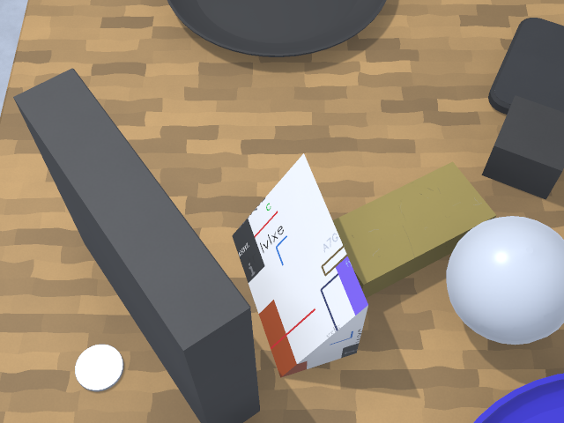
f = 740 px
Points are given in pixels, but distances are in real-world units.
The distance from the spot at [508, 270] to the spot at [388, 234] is 0.07 meters.
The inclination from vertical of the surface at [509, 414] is 59 degrees.
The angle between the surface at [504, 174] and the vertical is 0 degrees.
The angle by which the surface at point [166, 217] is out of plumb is 90 degrees.
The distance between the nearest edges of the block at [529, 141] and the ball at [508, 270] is 0.04 meters.
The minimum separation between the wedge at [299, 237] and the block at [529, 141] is 0.10 meters.
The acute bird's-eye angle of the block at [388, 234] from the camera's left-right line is 29 degrees.
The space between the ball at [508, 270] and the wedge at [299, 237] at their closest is 0.04 meters.
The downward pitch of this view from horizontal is 59 degrees.
